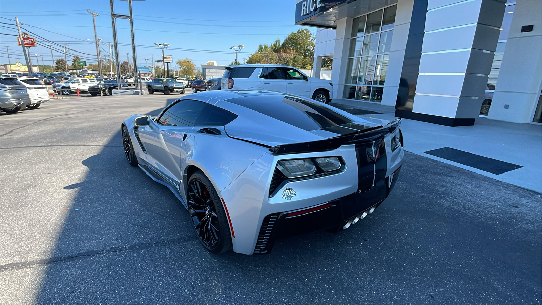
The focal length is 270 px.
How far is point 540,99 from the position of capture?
9242 mm

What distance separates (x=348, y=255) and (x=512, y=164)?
4423mm

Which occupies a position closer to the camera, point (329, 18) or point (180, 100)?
point (180, 100)

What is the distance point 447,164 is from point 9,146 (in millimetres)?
9049

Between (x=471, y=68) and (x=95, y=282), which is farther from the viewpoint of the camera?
(x=471, y=68)

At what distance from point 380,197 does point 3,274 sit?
10.3 ft

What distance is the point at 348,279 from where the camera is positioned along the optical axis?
82.9 inches

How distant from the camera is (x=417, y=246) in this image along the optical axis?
8.26 feet

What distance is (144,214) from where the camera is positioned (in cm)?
304

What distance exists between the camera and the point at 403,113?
996 cm

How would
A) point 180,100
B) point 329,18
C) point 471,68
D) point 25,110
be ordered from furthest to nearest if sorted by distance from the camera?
point 329,18 > point 25,110 > point 471,68 > point 180,100

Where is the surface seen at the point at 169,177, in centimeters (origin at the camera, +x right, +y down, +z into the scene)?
(-118, 29, 310)

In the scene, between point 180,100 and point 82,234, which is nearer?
point 82,234

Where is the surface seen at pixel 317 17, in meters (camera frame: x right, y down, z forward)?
(2.80, -8.09, 16.00)

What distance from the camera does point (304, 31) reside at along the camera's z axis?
7169 cm

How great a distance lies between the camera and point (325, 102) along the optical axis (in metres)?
12.3

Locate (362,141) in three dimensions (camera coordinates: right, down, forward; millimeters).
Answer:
(708, -85, 2061)

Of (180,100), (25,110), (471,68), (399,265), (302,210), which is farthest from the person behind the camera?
(25,110)

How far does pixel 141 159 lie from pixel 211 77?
231ft

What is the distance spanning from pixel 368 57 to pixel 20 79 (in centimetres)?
2029

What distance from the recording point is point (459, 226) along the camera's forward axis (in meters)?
2.86

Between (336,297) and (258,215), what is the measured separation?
829 millimetres

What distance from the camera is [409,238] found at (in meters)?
2.64
